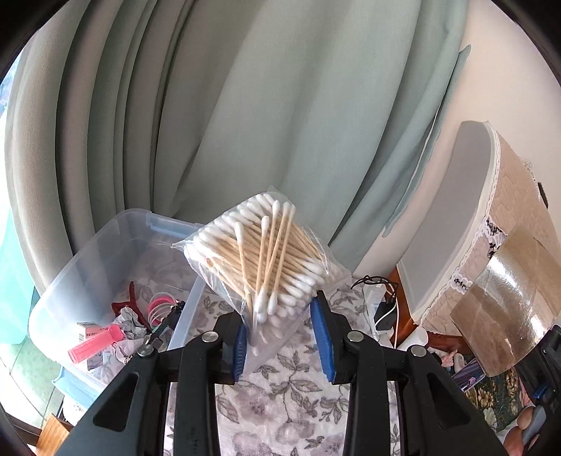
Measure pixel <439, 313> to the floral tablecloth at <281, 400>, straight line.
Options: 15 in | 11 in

15 in

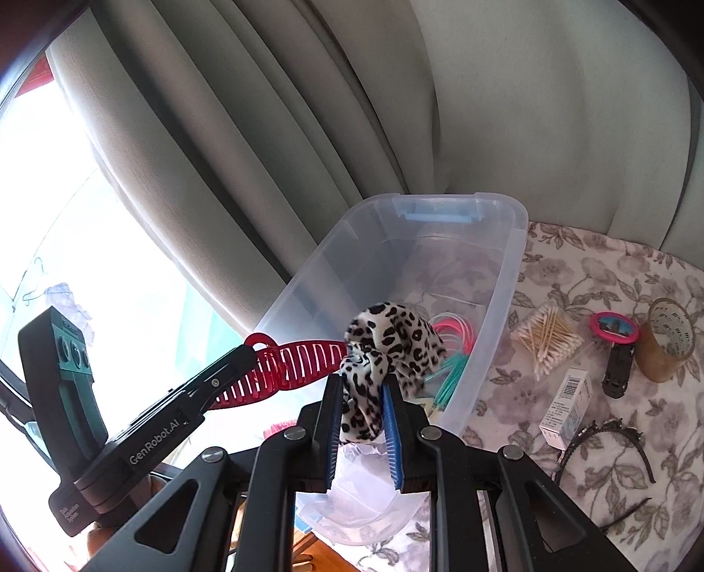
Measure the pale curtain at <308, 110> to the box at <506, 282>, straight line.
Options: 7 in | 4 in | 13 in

13 in

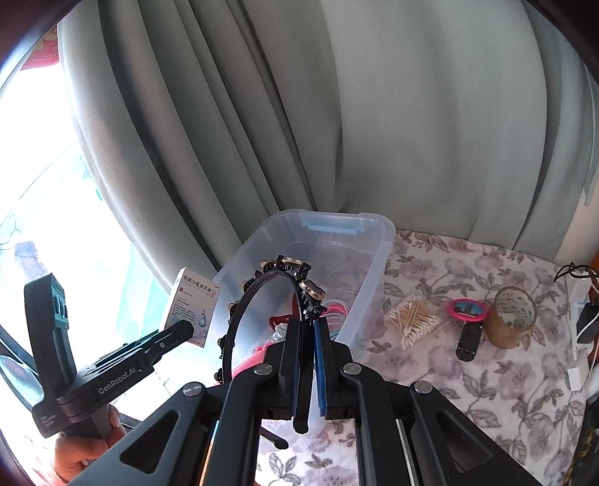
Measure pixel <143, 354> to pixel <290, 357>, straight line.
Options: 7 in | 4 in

4 in

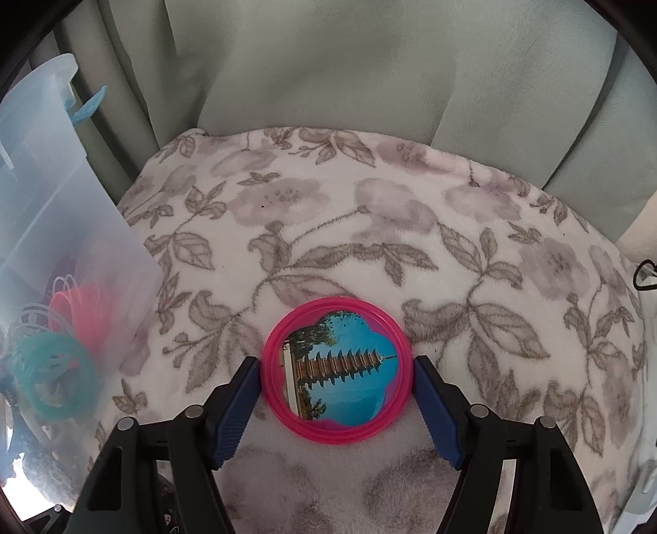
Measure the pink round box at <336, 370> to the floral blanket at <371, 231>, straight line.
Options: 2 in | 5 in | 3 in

3 in

